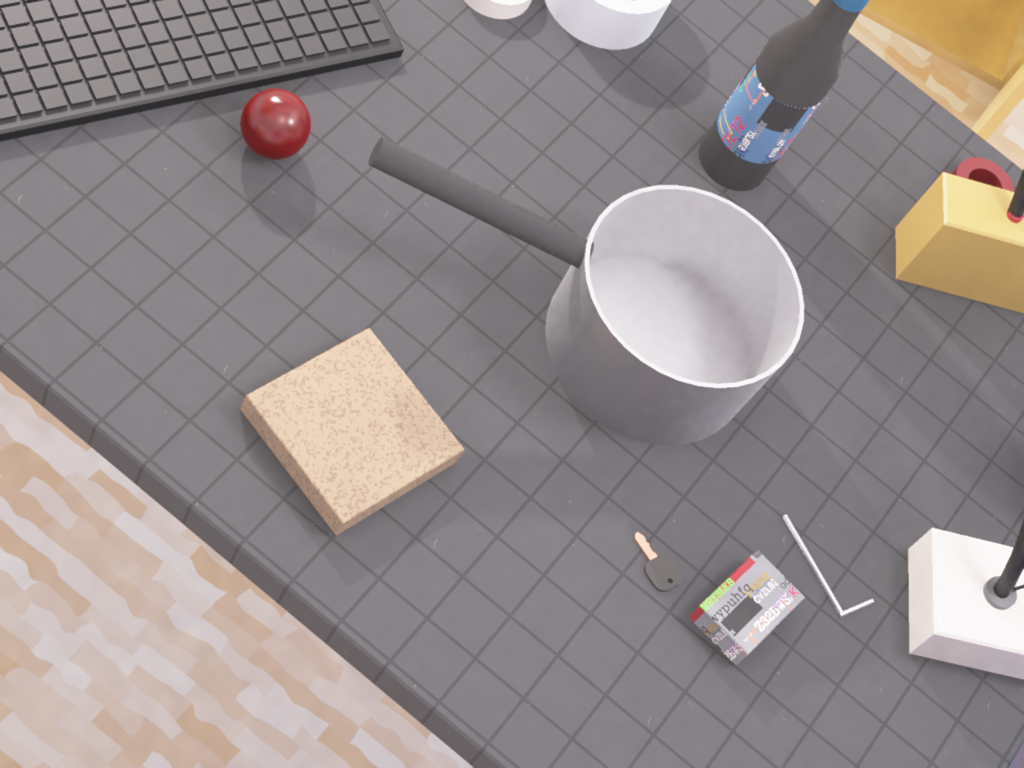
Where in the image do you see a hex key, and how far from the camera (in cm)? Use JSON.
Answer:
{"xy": [821, 578], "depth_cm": 155.7}

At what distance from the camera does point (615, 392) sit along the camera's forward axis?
152.9 cm

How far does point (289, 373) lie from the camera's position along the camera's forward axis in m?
1.479

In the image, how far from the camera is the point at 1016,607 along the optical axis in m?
1.552

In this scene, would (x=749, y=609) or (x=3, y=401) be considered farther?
(x=3, y=401)

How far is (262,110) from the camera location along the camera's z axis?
5.079ft

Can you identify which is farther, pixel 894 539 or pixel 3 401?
pixel 3 401

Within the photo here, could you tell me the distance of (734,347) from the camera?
163.4 cm

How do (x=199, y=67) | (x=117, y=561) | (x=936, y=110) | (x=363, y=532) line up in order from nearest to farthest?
(x=363, y=532)
(x=199, y=67)
(x=936, y=110)
(x=117, y=561)

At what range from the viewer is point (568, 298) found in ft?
5.061

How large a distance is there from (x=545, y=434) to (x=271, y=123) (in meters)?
0.301

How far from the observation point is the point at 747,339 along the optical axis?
5.356ft

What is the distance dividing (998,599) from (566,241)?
40.7 cm

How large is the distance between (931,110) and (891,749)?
0.596m

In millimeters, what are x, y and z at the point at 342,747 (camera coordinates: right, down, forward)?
(-174, 374, 2190)

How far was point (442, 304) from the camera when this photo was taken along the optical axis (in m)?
1.573

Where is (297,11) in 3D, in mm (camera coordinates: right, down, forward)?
(-165, -287, 1642)

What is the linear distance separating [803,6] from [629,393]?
49.2 cm
